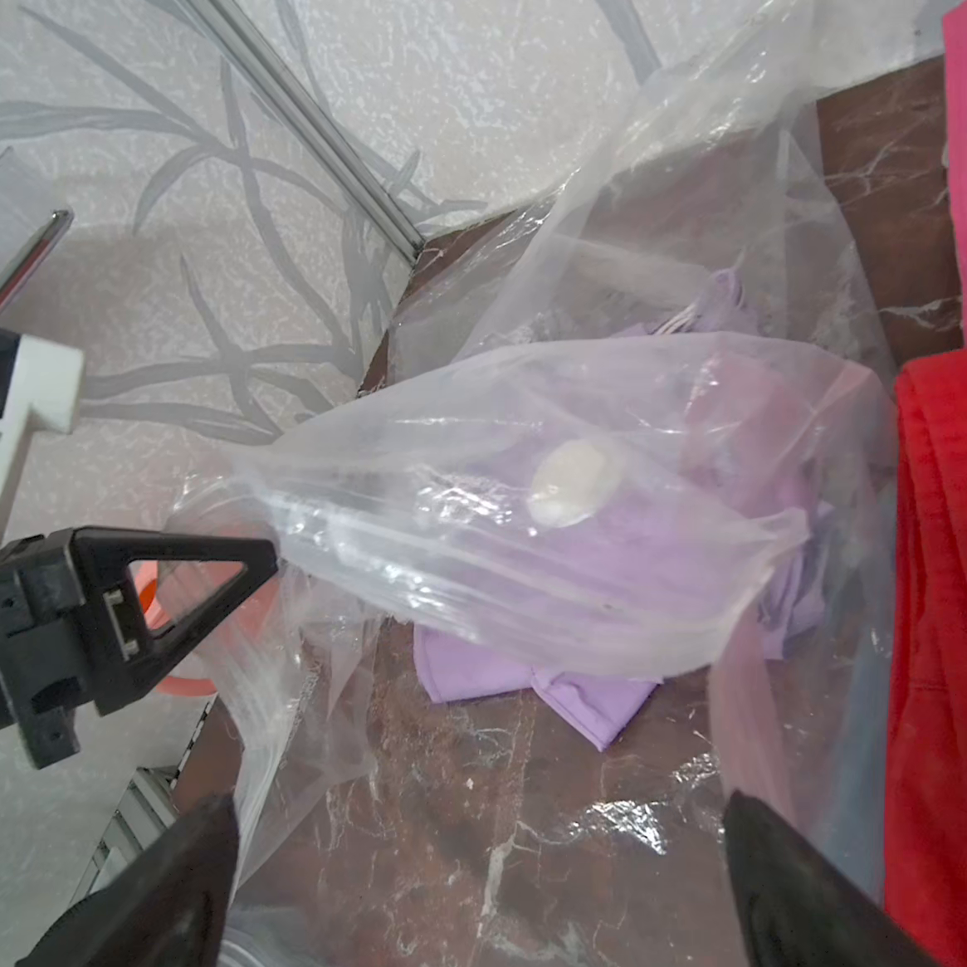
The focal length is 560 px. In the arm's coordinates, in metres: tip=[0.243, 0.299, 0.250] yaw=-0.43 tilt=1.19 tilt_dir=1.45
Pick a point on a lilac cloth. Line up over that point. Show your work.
Lilac cloth: at (461, 672)
Where the gripper would land: (808, 892)
Error right in the picture ≈ -0.178 m
Error up in the picture ≈ 0.123 m
Picture right, in the arm's axes = (cos(yaw), sin(yaw)) = (cos(-0.43), sin(-0.43)) = (0.909, -0.417)
Picture up, in the arm's axes = (-sin(yaw), cos(yaw)) = (0.417, 0.909)
Move = error right × picture right + error up × picture up = -0.178 × (0.909, -0.417) + 0.123 × (0.417, 0.909) = (-0.111, 0.186) m
Target = tip + move = (0.243, 0.299) + (-0.111, 0.186) = (0.132, 0.485) m
Distance to move = √((-0.111)² + 0.186²) = 0.217 m
Lined up before the move (within 0.02 m)? 0.217 ≥ 0.02, so no
